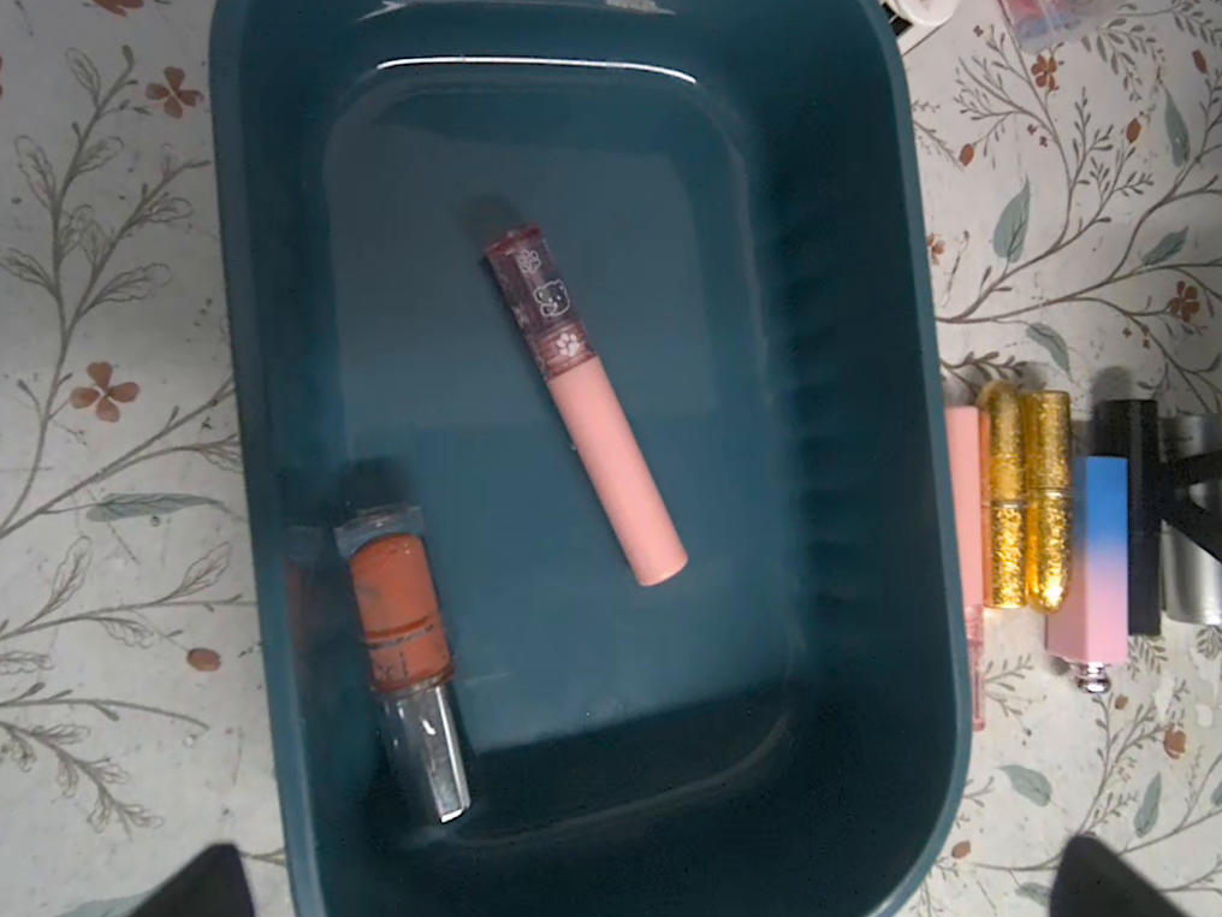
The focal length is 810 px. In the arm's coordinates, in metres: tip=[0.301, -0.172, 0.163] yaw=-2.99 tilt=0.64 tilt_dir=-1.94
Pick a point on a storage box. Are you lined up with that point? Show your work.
Storage box: at (850, 225)
Where the gripper would land if lowered vertically: (469, 651)
Offset right in the picture: about 0.102 m
Offset up in the picture: about 0.114 m
Picture right, in the arm's axes = (cos(yaw), sin(yaw)) = (cos(-2.99), sin(-2.99)) = (-0.989, -0.151)
Picture up, in the arm's axes = (-sin(yaw), cos(yaw)) = (0.151, -0.989)
Move = offset right * picture right + offset up * picture up = 0.102 * (-0.989, -0.151) + 0.114 * (0.151, -0.989) = (-0.084, -0.128) m
Target = tip + move = (0.301, -0.172) + (-0.084, -0.128) = (0.217, -0.300) m
Length of the move = sqrt((-0.084)^2 + (-0.128)^2) = 0.153 m
Lined up (within 0.02 m)? 0.153 >= 0.02, so no
